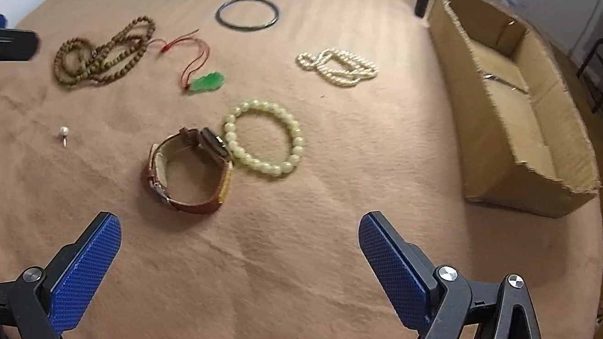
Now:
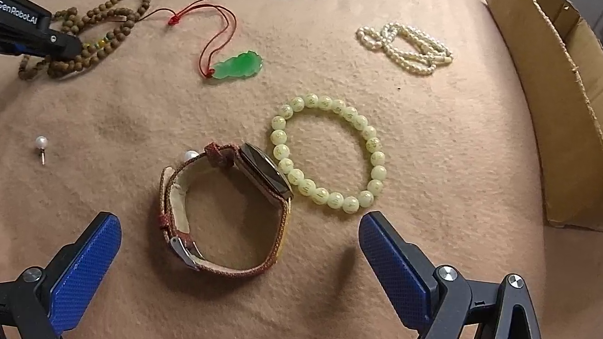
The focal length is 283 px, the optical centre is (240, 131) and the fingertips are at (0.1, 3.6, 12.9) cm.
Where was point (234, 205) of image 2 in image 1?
[197, 171]
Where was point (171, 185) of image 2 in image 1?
[156, 153]
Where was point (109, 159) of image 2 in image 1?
[115, 142]
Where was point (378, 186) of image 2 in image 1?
[295, 159]
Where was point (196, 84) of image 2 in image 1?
[178, 93]
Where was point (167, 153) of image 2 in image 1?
[155, 138]
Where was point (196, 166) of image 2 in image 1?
[173, 142]
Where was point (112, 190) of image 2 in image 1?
[116, 161]
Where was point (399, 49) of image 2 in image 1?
[329, 68]
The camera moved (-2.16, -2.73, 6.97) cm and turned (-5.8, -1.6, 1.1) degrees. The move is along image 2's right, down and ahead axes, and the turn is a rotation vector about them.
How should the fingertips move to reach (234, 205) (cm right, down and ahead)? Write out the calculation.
Match in image 1: (197, 171)
Lens distortion: small
With the camera's turn undone = (197, 171) rotated by (5.8, 1.6, -1.1) degrees = (206, 143)
Disparity in y = 143 - 205 = -62 px
Pixels from centre = 143 - 131 = 12 px
Depth = (focal length * move down - pixels from centre * move ahead) / disparity = (283 * (-2.73) - 12 * 6.97) / (-62) = (-772.59 - 83.64) / (-62) = -856.23 / (-62) = 13.8 cm
Right of the camera = (x - centre x) * depth / focal length = (234 - 240) * 13.8 / 283 = -0.3 cm
Down from the camera = (y - centre y) * depth / focal length = (205 - 131) * 13.8 / 283 = 3.6 cm
From the fingertips = (right, down, depth) - fingertips = (-0.3, 3.6, 13.8) - (0.1, 3.6, 12.9) = (-0.4, 0.0, 0.9) cm
Is that point where the fingertips would close? maybe
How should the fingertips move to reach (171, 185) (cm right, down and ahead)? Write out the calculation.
Match in image 1: (156, 153)
Lens distortion: small
With the camera's turn undone = (156, 153) rotated by (5.8, 1.6, -1.1) degrees = (165, 126)
Disparity in y = 126 - 185 = -59 px
Pixels from centre = 126 - 131 = -5 px
Depth = (focal length * move down - pixels from centre * move ahead) / disparity = (283 * (-2.73) - (-5) * 6.97) / (-59) = (-772.59 - (-34.85)) / (-59) = -737.74 / (-59) = 12.5 cm
Right of the camera = (x - centre x) * depth / focal length = (171 - 240) * 12.5 / 283 = -3.0 cm
Down from the camera = (y - centre y) * depth / focal length = (185 - 131) * 12.5 / 283 = 2.4 cm
From the fingertips = (right, down, depth) - fingertips = (-3.0, 2.4, 12.5) - (0.1, 3.6, 12.9) = (-3.1, -1.2, -0.4) cm
Is that point where the fingertips would close? maybe
